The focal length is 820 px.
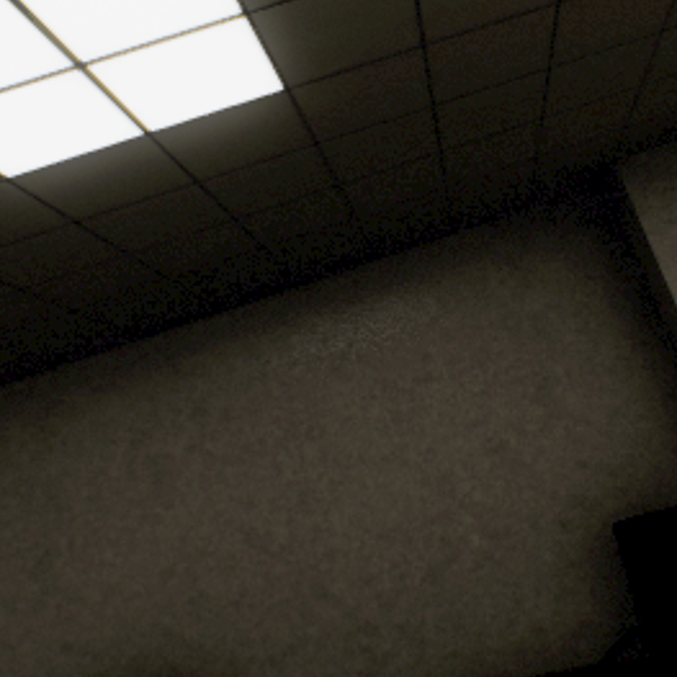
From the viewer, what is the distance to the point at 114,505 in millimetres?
5200

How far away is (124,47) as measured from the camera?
235 cm

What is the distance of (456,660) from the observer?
4.72 metres

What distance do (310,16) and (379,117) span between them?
837 millimetres

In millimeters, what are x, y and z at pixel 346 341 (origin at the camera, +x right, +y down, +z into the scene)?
(70, -12, 5098)

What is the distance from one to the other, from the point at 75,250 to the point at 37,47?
1.53m

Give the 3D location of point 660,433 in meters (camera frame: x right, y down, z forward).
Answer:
(1.85, 0.53, 4.68)

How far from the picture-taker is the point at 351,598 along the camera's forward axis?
4874 mm

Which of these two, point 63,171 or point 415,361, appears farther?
point 415,361

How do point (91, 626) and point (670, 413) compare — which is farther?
point (91, 626)

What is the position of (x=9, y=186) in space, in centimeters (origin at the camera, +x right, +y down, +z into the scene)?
(-113, -55, 299)

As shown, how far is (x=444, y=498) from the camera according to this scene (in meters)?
4.86

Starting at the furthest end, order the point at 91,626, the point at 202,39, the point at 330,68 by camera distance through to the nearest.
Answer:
the point at 91,626 → the point at 330,68 → the point at 202,39

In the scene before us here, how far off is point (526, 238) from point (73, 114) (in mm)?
3089

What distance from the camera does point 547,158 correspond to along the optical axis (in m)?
4.20

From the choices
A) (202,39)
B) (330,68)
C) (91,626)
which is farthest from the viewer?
(91,626)

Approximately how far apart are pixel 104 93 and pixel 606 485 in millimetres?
3472

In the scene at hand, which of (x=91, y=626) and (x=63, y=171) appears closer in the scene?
(x=63, y=171)

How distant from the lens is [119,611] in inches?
201

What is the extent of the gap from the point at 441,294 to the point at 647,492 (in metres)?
1.62

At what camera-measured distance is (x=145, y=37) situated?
91.5 inches

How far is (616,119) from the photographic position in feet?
12.9

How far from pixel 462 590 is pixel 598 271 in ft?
6.45
